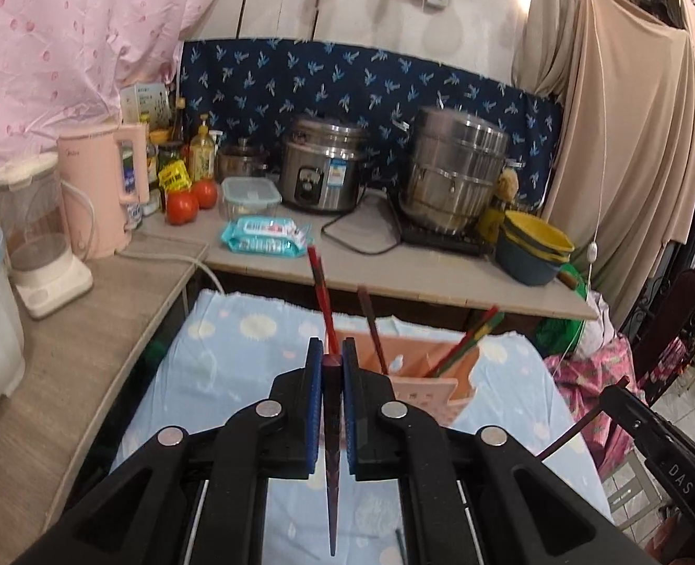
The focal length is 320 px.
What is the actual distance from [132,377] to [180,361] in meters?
0.079

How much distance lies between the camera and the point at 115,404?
30.6 centimetres

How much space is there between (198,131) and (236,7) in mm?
545

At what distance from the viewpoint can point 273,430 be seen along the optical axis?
0.239 feet

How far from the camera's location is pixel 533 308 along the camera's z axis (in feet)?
2.324

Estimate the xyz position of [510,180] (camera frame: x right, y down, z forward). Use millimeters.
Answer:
(513, -308, 876)

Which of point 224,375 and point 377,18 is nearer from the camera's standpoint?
point 224,375

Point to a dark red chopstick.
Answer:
[332, 497]

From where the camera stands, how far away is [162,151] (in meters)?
0.763

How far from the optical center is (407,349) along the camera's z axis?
1.182 ft

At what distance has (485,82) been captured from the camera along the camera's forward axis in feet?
2.961

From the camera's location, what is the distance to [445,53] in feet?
3.093

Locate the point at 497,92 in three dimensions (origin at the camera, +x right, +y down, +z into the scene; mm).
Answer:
(557, -676, 922)

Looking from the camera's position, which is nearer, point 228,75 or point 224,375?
point 224,375

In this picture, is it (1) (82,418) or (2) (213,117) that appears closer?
(1) (82,418)

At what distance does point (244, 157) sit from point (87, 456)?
92.0cm

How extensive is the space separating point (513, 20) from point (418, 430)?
1.485 metres

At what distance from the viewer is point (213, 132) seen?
0.941 metres
